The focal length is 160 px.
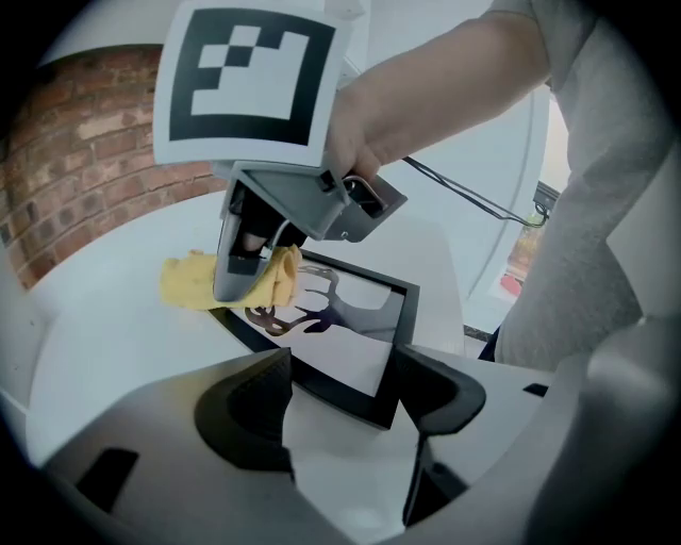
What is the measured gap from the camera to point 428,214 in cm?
78.4

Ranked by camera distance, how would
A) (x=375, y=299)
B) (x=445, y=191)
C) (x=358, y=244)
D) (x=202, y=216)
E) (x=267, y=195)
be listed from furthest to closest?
(x=445, y=191), (x=202, y=216), (x=358, y=244), (x=375, y=299), (x=267, y=195)

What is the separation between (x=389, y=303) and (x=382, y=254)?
119 mm

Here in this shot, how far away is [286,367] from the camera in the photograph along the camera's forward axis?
0.06 metres

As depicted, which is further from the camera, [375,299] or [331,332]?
[375,299]

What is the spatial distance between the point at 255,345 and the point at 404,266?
217 millimetres

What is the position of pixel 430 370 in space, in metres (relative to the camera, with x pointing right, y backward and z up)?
(0.030, -0.045, -0.034)

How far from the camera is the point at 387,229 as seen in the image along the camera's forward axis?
378mm

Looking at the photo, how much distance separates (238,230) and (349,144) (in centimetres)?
9.7

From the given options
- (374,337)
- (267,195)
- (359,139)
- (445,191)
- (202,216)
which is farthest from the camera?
(445,191)

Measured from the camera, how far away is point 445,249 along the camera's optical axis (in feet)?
1.01

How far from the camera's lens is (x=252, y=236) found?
0.11 m

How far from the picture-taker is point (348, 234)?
0.453 feet

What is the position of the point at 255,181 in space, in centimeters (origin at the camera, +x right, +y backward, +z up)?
(-4.2, -6.7, 4.4)

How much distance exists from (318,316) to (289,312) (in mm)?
28

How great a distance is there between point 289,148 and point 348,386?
0.460ft

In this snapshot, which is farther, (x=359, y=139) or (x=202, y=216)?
(x=202, y=216)

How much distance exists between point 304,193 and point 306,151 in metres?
0.02

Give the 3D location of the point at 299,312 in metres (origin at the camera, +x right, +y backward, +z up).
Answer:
(-0.040, -0.148, -0.039)

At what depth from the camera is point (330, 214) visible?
0.322 feet

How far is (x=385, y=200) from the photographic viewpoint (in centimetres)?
13.4

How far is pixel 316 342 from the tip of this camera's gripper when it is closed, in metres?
0.03

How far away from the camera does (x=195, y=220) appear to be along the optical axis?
327 millimetres

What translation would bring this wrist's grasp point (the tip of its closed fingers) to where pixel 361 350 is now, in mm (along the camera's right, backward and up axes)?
(8, -10, -10)

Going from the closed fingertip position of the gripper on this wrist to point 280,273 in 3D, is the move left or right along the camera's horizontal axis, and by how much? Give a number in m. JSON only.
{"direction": "left", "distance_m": 0.066}

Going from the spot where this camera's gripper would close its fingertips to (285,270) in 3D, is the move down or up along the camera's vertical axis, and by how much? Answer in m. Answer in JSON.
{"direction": "up", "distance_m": 0.054}

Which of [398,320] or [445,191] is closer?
[398,320]
